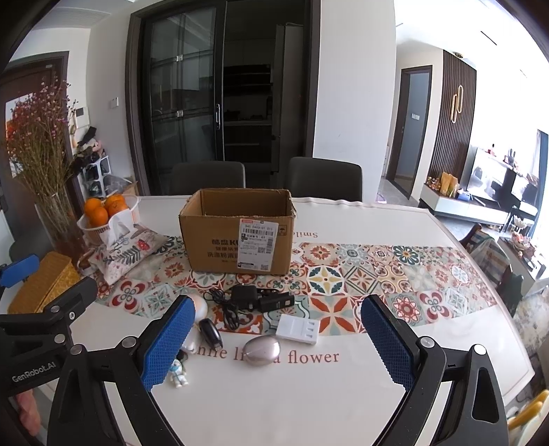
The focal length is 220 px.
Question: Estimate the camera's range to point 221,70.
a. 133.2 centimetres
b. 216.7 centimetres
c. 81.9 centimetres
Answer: a

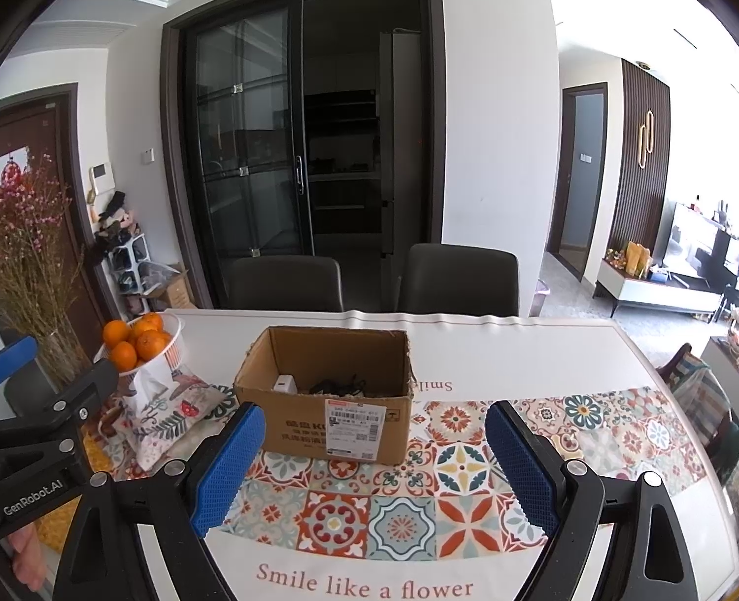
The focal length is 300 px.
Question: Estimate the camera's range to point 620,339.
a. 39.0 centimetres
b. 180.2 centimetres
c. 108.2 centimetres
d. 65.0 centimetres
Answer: d

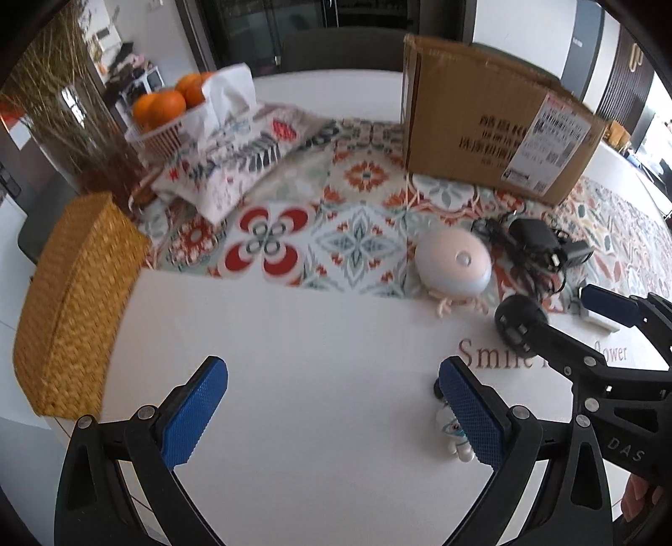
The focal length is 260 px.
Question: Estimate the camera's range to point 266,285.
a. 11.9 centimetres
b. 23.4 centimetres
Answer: b

